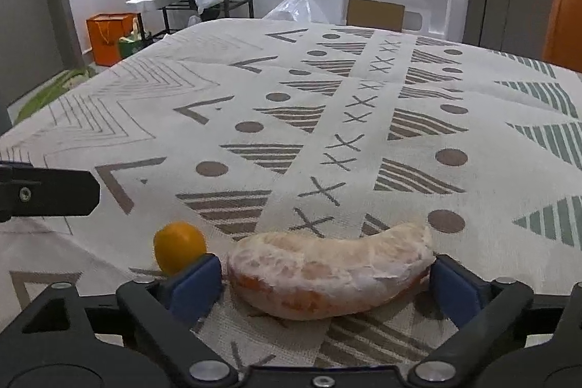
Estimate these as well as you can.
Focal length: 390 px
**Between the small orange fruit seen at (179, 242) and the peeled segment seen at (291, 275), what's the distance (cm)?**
5.9 cm

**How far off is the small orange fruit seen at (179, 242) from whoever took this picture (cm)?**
15.1 cm

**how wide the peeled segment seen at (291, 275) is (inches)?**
1.0 in

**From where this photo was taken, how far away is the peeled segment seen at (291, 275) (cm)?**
12.0 cm

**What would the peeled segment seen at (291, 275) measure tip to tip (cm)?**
7.0 cm

